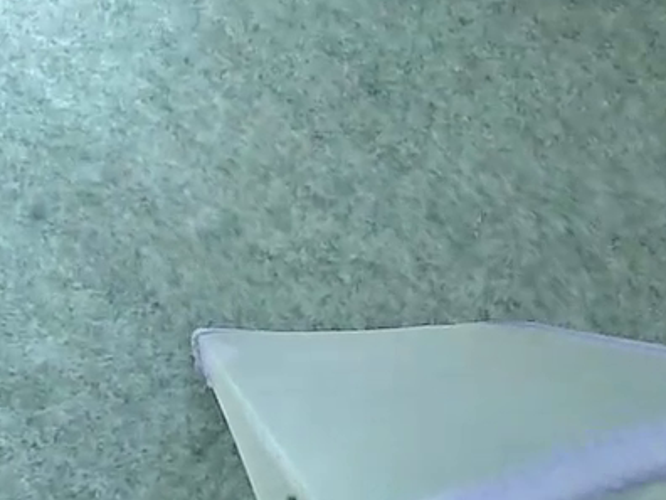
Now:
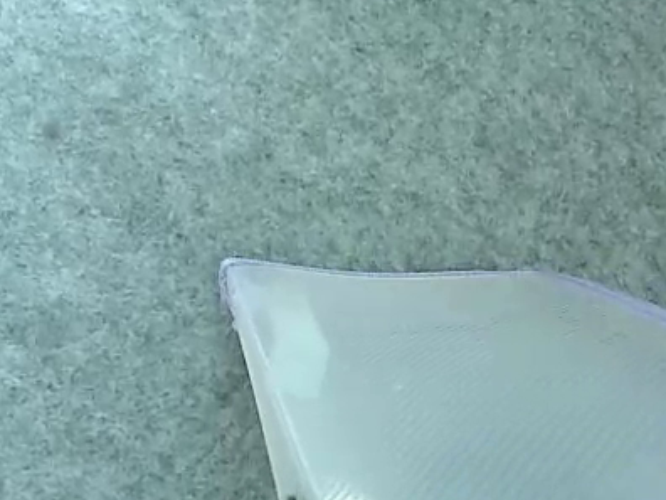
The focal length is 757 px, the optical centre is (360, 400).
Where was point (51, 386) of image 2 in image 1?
[35, 445]
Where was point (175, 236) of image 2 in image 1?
[152, 305]
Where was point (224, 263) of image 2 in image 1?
[196, 332]
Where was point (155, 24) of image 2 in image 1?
[132, 117]
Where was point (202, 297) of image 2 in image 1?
[178, 359]
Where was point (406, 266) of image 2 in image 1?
[366, 327]
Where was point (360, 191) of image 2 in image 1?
[323, 261]
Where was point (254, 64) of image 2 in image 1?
[223, 151]
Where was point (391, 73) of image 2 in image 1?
[347, 157]
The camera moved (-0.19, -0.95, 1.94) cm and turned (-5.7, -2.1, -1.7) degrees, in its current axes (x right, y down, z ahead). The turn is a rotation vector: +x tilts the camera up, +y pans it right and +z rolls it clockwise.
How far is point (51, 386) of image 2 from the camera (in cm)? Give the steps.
Match in image 1: (35, 445)
Lens distortion: small
Corrected for the turn = (35, 445) rotated by (5.7, 2.1, 1.7) degrees = (67, 360)
Disparity in y = 360 − 386 = -26 px
Pixels from centre = 360 − 400 = -40 px
Depth = (focal length × move down − pixels from centre × move ahead) / disparity = (757 × (-0.95) − (-40) × 1.94) / (-26) = (-719.15 − (-77.6)) / (-26) = -641.55 / (-26) = 24.7 cm
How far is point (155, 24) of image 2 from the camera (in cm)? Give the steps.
Match in image 1: (132, 117)
Lens distortion: small
Corrected for the turn = (132, 117) rotated by (5.7, 2.1, 1.7) degrees = (163, 24)
Disparity in x = 163 − 155 = 8 px, too small to triangulate
Estimated depth ≈ 26.8 cm
